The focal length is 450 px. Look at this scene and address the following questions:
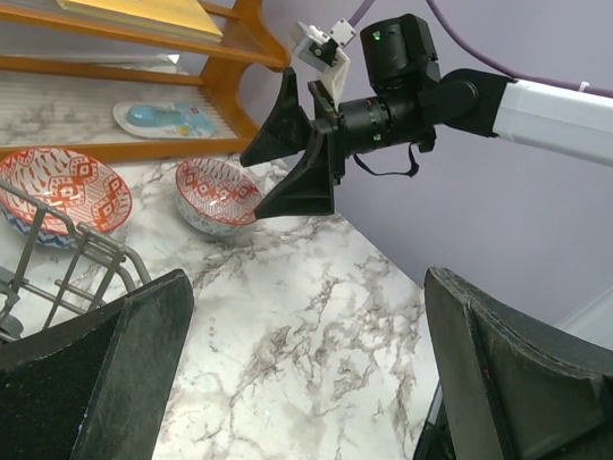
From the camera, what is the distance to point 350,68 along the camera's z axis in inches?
29.74

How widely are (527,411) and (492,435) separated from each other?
0.063 feet

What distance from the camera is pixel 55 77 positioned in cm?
62.4

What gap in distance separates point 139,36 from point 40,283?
28.2 centimetres

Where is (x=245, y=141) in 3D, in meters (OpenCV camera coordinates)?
(-0.101, -0.148, 0.746)

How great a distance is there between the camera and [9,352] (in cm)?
8.3

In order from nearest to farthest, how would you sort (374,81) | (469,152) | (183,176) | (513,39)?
(374,81) < (183,176) < (513,39) < (469,152)

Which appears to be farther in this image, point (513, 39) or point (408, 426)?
point (513, 39)

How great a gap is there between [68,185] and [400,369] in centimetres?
46.5

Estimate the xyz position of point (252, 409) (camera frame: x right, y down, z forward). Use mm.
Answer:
(-53, 178, 446)

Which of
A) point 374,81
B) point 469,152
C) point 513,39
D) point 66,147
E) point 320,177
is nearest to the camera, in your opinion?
point 320,177

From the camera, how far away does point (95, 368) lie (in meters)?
0.090

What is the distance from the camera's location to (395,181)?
78.1cm

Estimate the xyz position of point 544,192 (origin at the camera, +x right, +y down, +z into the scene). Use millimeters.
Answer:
(371, -58, 672)

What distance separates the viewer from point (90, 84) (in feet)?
2.158

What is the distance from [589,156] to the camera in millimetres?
376

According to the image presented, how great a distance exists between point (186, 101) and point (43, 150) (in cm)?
33.9

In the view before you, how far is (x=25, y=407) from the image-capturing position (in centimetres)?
7.0

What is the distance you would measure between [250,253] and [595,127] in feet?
1.366

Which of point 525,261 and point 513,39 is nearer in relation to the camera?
point 513,39

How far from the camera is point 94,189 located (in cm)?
48.9

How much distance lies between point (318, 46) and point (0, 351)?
36.5 cm
